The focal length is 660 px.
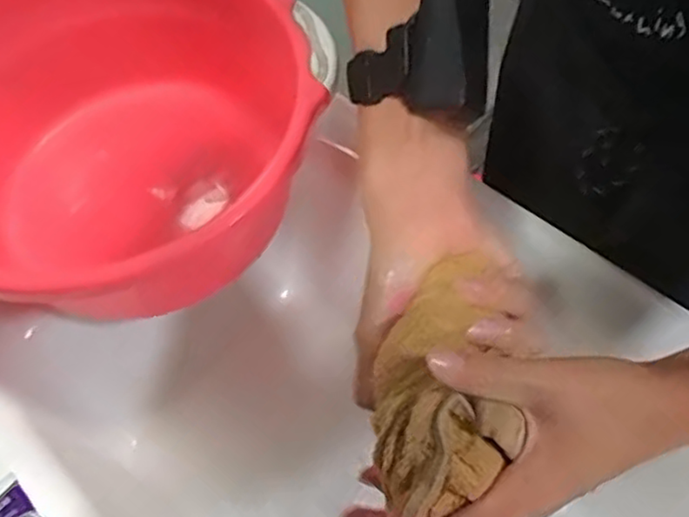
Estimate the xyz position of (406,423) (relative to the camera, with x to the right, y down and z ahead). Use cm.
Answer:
(3.0, 7.9, 31.1)

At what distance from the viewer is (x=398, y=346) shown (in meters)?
0.326

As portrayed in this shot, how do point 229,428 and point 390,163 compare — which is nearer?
point 390,163

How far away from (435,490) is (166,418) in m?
0.351

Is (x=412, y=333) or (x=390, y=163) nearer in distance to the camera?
(x=412, y=333)

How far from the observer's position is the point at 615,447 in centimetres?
30.1

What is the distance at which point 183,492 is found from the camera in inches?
22.15

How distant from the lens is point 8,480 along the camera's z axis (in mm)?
457

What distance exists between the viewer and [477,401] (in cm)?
30.1

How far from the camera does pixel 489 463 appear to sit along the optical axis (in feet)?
0.985

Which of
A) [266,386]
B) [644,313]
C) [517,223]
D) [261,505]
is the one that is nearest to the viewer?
[644,313]

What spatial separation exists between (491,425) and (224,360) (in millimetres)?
376

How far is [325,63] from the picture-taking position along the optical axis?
1.546 feet

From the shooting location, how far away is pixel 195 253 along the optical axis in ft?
1.373

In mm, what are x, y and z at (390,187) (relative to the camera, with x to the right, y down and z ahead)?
(25, -38, 358)

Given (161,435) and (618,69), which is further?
(161,435)

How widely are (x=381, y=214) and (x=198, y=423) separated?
0.330 meters

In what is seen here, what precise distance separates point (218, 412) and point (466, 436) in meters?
0.353

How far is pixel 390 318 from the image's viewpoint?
35.2 centimetres

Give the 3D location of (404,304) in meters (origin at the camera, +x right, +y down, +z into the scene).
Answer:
(0.033, 0.025, 0.352)

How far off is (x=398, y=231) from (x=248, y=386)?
12.74 inches

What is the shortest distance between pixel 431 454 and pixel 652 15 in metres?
0.227

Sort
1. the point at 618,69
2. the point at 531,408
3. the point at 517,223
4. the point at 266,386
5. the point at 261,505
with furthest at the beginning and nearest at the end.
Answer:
the point at 266,386 → the point at 261,505 → the point at 517,223 → the point at 618,69 → the point at 531,408
